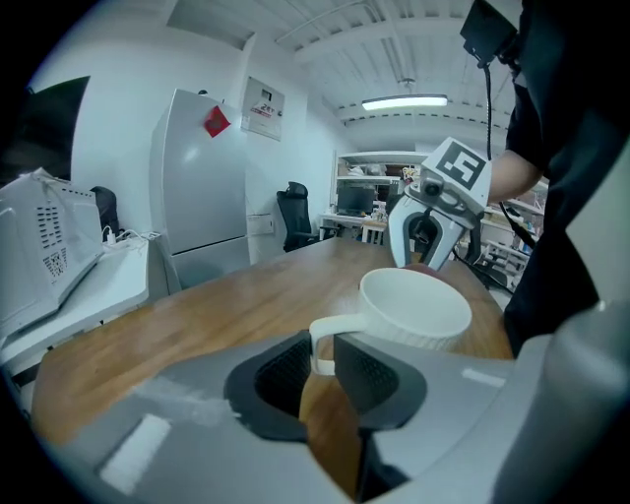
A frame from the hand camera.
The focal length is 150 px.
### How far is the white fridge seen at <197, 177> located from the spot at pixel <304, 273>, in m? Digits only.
0.765

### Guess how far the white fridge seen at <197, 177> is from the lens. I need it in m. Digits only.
0.585

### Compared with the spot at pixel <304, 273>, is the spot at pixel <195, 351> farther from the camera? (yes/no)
no

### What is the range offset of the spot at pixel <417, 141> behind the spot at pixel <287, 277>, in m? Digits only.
1.750

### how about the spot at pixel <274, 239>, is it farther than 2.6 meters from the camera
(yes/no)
no

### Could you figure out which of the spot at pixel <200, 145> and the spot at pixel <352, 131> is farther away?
spot at pixel <352, 131>

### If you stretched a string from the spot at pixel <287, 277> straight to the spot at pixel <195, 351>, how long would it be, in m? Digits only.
0.225

